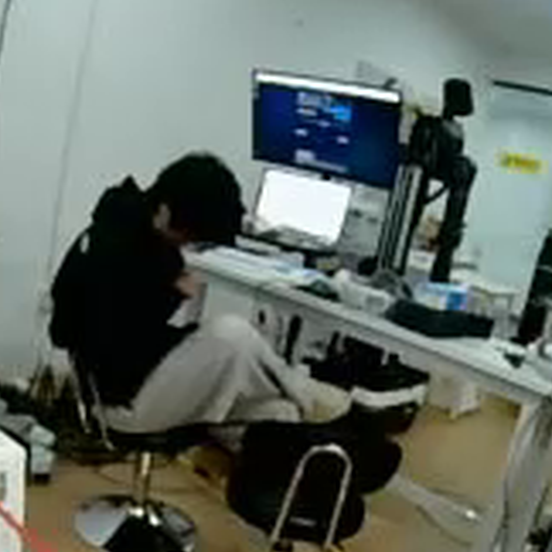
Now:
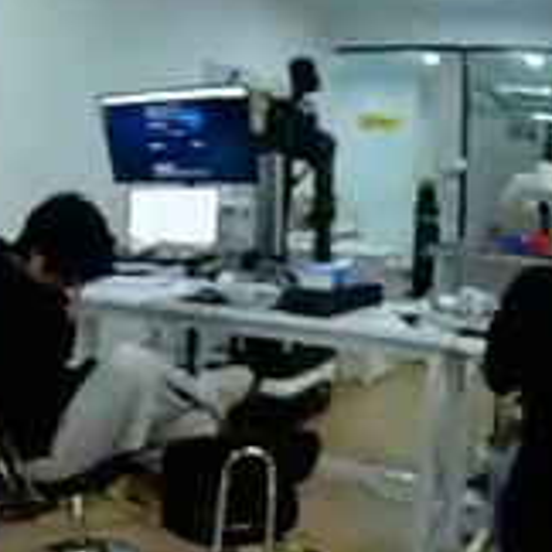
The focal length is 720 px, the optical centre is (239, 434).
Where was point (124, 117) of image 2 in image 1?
[275, 97]
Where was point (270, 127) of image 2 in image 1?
[414, 141]
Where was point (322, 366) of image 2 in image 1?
[413, 387]
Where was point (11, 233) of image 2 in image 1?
[145, 181]
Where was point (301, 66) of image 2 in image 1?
[456, 87]
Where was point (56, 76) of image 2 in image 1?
[215, 42]
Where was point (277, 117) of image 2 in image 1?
[423, 133]
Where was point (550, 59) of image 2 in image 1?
out of view
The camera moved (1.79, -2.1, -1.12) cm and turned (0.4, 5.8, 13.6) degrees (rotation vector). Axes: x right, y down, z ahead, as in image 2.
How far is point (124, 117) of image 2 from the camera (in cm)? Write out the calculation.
In image 1: (275, 97)
Lens distortion: too large to triangulate
Depth ≈ 244.2 cm
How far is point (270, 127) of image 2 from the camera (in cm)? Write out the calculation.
In image 1: (414, 141)
Lens distortion: too large to triangulate
Depth ≈ 298.4 cm
